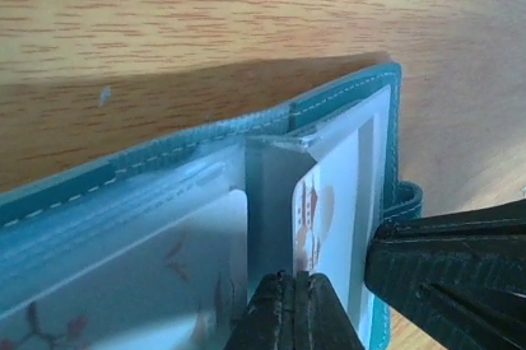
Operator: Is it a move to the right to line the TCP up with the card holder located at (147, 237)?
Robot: No.
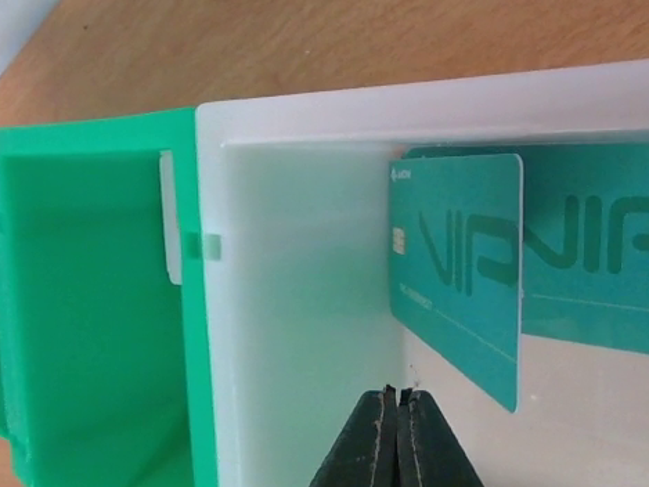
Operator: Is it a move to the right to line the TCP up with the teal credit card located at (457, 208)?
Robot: Yes.
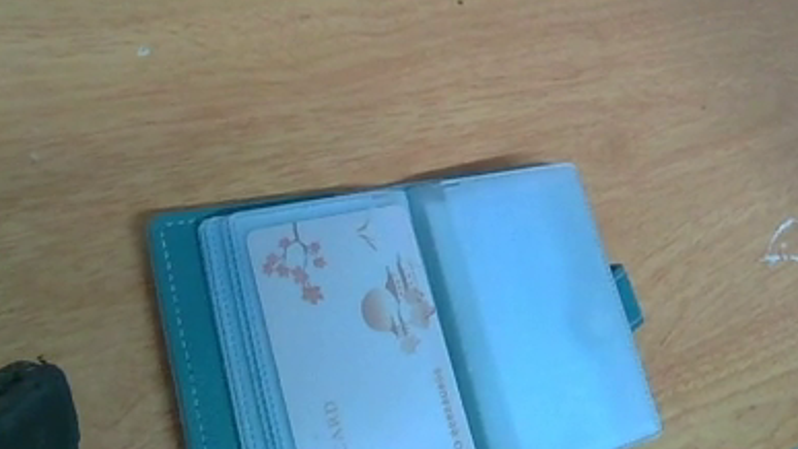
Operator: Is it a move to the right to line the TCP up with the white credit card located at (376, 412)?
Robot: No.
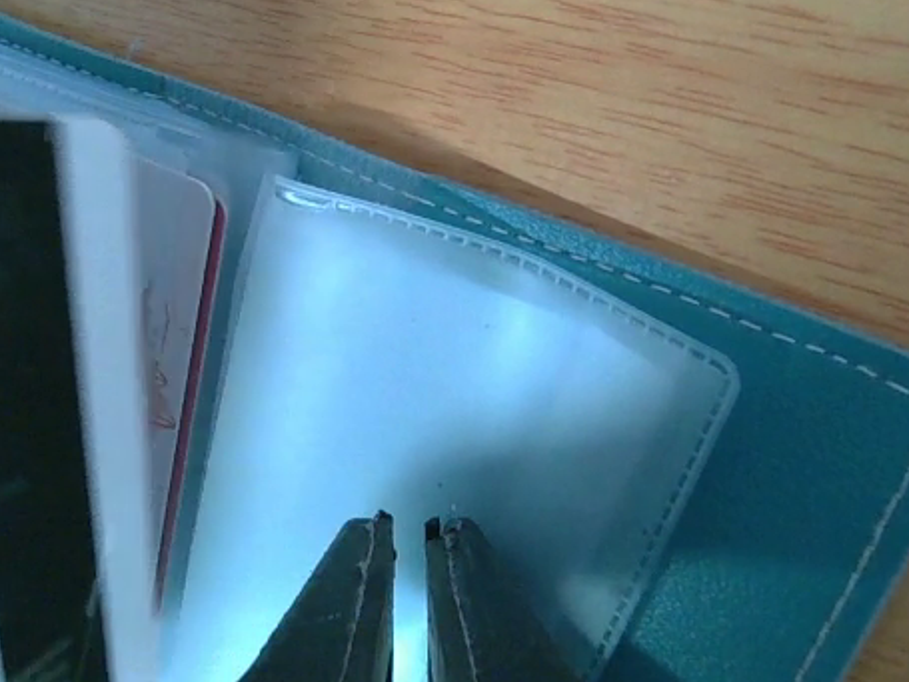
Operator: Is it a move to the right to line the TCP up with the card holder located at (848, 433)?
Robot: Yes.
